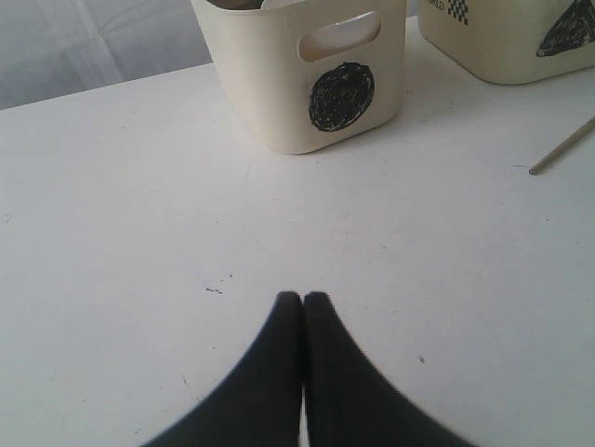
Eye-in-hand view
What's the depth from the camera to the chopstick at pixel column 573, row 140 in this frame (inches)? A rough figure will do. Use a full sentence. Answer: The range from the camera to the chopstick at pixel column 573, row 140 is 16 in.
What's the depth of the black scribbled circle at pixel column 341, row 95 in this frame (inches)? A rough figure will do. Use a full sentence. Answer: The range from the camera to the black scribbled circle at pixel column 341, row 95 is 17 in.
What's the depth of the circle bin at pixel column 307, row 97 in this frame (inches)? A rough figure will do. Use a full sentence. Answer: The range from the camera to the circle bin at pixel column 307, row 97 is 16 in.
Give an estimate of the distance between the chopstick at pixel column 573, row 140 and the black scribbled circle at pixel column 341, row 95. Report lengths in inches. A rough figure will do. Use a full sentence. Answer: The 3D distance between the chopstick at pixel column 573, row 140 and the black scribbled circle at pixel column 341, row 95 comes to 8 in.
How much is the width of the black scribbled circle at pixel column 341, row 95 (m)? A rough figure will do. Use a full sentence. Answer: A grasp on the black scribbled circle at pixel column 341, row 95 requires a jaw opening of about 0.07 m.
